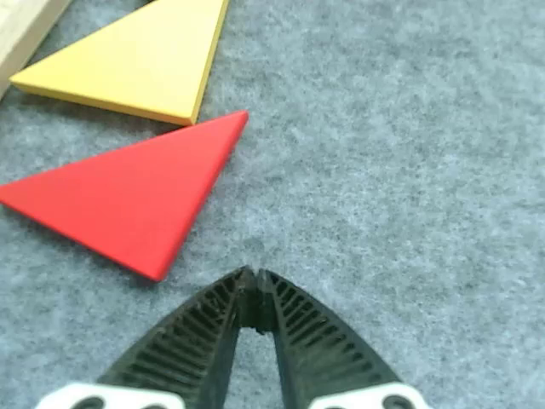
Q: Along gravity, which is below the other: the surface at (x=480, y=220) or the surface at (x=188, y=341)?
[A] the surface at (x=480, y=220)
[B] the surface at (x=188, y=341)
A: [A] the surface at (x=480, y=220)
